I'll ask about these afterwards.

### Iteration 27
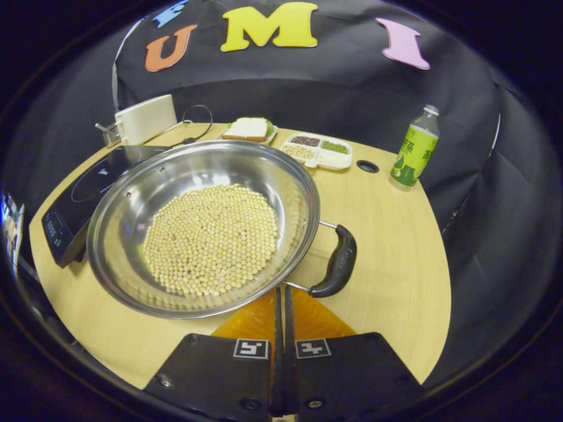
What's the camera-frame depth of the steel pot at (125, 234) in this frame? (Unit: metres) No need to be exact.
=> 0.18

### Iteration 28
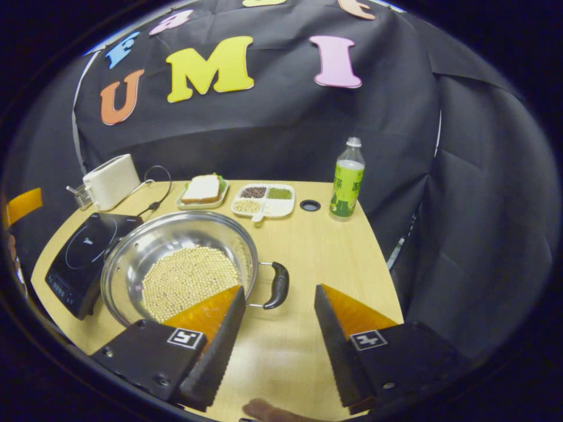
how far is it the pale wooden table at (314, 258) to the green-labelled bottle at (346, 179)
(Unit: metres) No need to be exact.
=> 0.19
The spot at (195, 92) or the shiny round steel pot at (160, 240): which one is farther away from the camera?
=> spot at (195, 92)

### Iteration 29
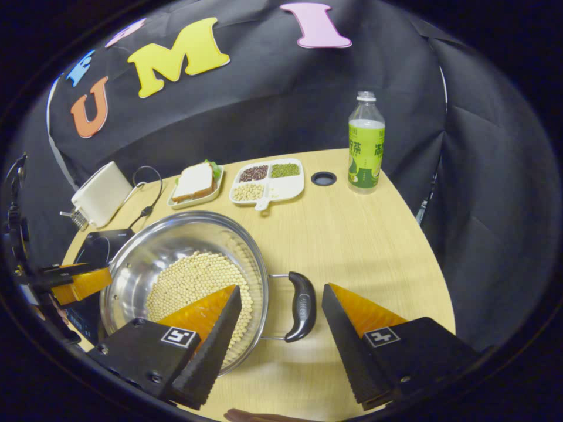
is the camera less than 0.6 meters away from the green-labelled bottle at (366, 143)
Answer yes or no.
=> Yes
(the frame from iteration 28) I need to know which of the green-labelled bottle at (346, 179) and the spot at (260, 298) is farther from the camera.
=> green-labelled bottle at (346, 179)
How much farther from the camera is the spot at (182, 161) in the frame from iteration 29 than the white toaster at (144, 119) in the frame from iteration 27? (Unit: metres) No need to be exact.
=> 0.20
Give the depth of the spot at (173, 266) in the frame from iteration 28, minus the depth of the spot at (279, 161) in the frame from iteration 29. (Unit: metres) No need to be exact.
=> -0.18
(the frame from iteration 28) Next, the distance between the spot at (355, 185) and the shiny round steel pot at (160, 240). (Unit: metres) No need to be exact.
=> 0.42
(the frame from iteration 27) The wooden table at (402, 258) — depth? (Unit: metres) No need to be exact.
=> 0.21
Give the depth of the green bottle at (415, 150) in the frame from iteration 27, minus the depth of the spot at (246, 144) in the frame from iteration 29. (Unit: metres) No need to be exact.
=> -0.34
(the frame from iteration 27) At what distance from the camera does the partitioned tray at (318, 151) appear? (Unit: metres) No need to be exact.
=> 0.40
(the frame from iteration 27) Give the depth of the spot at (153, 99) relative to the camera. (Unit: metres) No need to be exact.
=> 0.42
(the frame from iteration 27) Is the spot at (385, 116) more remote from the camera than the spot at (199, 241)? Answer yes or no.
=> Yes
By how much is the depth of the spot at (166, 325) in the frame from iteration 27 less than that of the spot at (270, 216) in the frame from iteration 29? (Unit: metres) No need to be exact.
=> 0.21
